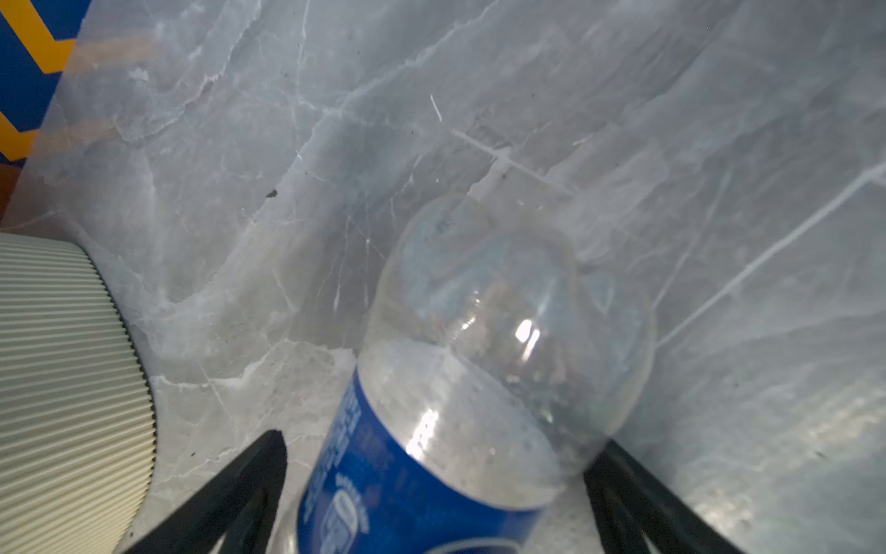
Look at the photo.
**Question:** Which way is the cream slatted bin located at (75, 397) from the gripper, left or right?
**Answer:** left

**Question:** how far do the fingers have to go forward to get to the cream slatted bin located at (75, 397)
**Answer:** about 5.3 centimeters

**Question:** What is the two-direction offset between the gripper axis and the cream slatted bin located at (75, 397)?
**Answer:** 17.8 centimeters to the left, 3.7 centimeters down

